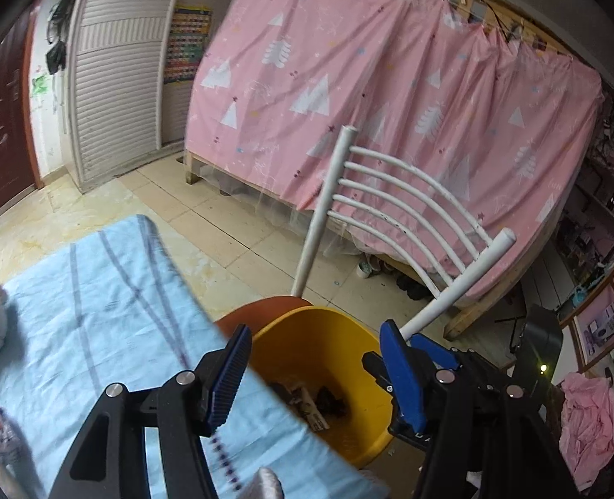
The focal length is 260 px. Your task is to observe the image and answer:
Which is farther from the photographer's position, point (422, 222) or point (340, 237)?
point (340, 237)

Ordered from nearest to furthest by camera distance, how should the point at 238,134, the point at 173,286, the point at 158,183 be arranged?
the point at 173,286, the point at 238,134, the point at 158,183

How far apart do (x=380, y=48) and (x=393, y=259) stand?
96.8cm

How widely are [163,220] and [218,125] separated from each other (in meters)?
0.639

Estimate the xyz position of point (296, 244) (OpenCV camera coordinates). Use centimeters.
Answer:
(-5.8, -2.7, 146.1)

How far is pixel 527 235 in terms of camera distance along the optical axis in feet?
2.533

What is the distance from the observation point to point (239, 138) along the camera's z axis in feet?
4.159

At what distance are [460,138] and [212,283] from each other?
4.217ft

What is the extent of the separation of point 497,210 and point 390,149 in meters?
0.563

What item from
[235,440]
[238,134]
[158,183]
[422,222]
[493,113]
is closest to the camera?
[235,440]

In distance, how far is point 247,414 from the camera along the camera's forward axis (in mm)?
157

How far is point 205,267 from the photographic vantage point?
1191 mm

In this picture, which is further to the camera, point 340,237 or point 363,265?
point 363,265

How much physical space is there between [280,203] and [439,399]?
1342mm

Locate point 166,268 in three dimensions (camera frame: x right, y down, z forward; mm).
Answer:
(-143, 17, 232)

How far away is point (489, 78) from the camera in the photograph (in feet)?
2.227

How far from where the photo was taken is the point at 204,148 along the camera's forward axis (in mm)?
1396

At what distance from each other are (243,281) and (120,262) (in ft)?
3.241

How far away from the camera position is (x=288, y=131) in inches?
45.80

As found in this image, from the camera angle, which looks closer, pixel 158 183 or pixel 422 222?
pixel 422 222

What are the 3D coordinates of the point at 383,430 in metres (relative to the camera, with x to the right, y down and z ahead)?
(0.100, 0.236, 0.263)

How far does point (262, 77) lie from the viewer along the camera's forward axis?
1090 mm

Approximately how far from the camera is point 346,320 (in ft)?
1.240
